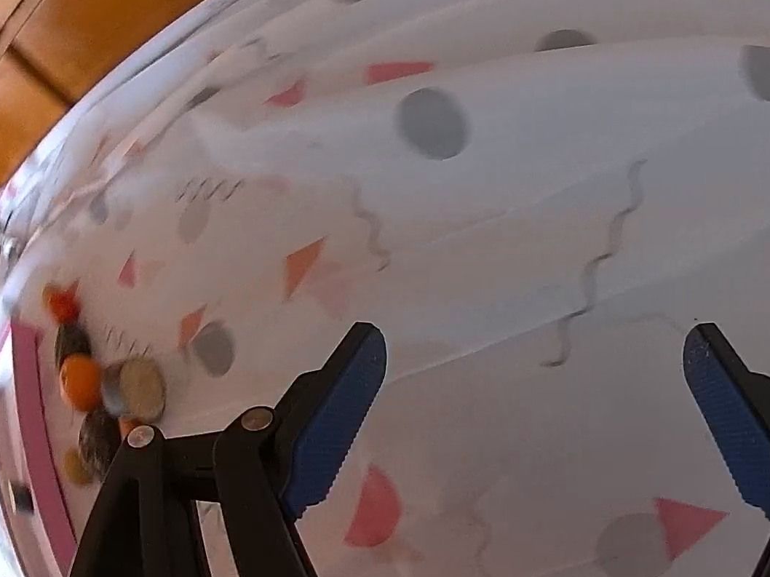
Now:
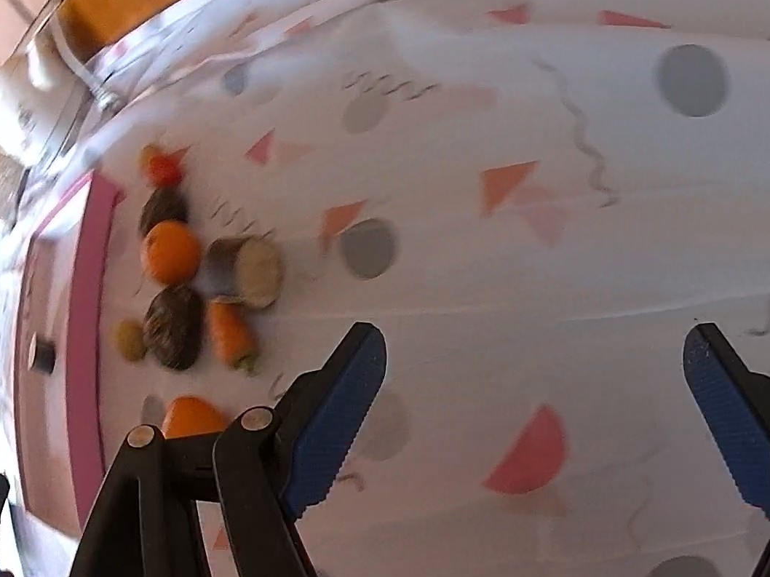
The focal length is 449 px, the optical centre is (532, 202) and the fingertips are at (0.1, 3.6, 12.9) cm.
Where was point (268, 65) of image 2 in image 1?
[119, 190]
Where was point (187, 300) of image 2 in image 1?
[103, 423]
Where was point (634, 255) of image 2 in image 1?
[416, 311]
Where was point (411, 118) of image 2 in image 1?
[228, 218]
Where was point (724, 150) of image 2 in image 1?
[485, 183]
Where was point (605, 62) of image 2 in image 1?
[357, 128]
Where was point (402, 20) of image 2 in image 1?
[206, 124]
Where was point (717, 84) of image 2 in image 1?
[457, 121]
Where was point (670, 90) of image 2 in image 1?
[417, 139]
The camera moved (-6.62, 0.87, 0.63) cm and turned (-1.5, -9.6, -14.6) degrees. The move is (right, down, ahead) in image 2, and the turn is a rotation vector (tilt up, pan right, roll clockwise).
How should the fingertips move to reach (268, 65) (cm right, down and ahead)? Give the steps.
Same point in image 1: (119, 190)
Lens distortion: too large to triangulate
Depth ≈ 26.5 cm
Right of the camera ≈ -18.5 cm
Down from the camera ≈ -9.6 cm
From the fingertips = (right, down, depth) − fingertips = (-18.5, -9.6, 26.5) − (0.1, 3.6, 12.9) = (-18.6, -13.2, 13.6) cm
If I closed now, would that point be between the fingertips? no
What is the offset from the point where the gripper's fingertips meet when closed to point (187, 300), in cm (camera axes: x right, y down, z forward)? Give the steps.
Same point in image 1: (103, 423)
Lens distortion: too large to triangulate
Depth ≈ 18.5 cm
Right of the camera ≈ -18.7 cm
Down from the camera ≈ 5.3 cm
From the fingertips = (right, down, depth) − fingertips = (-18.7, 5.3, 18.5) − (0.1, 3.6, 12.9) = (-18.8, 1.7, 5.6) cm
If I closed now, would that point be between the fingertips? no
